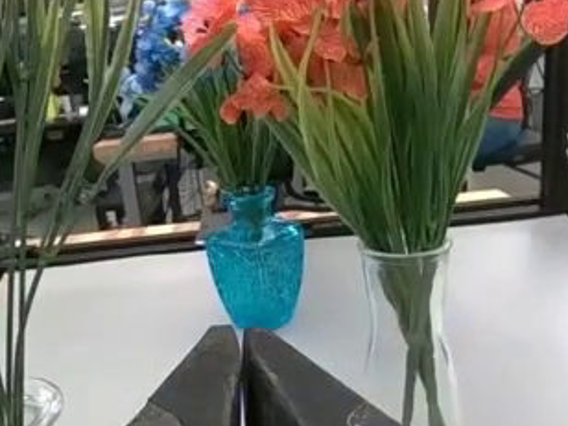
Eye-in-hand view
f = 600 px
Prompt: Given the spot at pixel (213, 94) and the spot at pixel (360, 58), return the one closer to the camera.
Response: The spot at pixel (360, 58) is closer.

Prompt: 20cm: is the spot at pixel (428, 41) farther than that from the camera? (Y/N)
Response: Y

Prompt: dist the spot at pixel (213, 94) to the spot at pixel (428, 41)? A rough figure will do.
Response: Straight line: 22cm.

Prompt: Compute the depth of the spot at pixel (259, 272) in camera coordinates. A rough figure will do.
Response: I'd say 52cm.

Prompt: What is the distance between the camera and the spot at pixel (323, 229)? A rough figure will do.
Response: 78cm or so.

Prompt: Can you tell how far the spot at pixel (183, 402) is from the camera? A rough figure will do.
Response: Depth: 7cm.

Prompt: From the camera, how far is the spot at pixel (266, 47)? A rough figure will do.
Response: Its depth is about 26cm.

